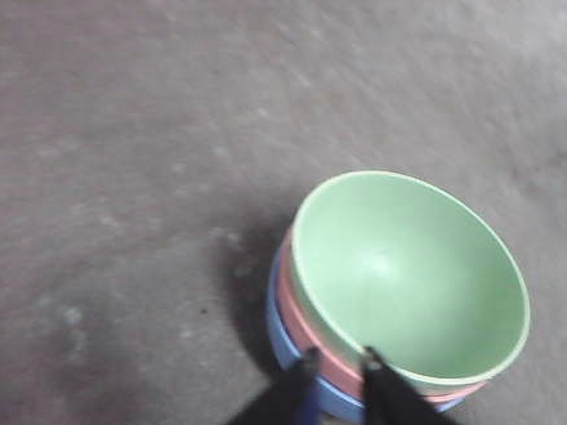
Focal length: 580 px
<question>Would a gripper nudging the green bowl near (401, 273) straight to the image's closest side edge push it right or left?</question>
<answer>right</answer>
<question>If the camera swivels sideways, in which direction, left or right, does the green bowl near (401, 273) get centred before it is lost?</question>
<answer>right</answer>
